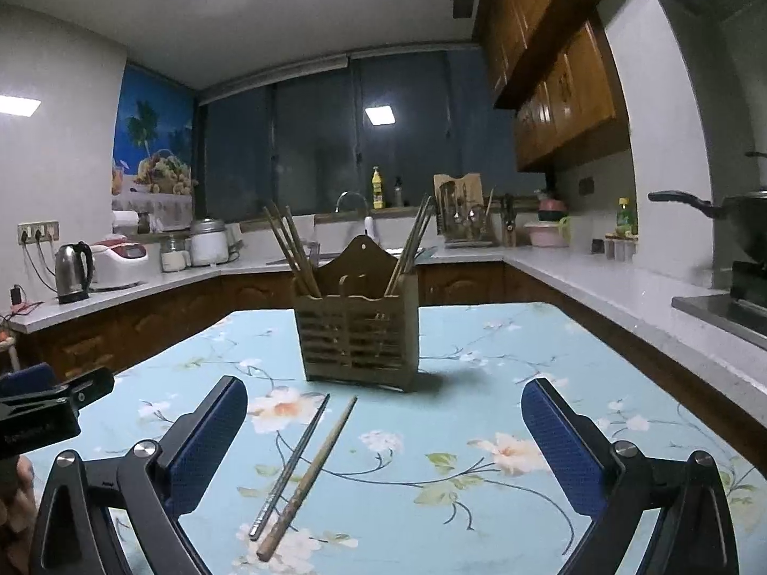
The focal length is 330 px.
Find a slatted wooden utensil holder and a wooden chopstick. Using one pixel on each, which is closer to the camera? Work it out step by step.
Slatted wooden utensil holder: at (358, 335), depth ≈ 38.6 cm
Wooden chopstick: at (266, 550), depth ≈ 15.2 cm
Compare the depths: 15.2 < 38.6
Answer: wooden chopstick
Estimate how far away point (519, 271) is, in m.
1.118
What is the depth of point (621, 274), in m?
0.698
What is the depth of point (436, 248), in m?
1.821
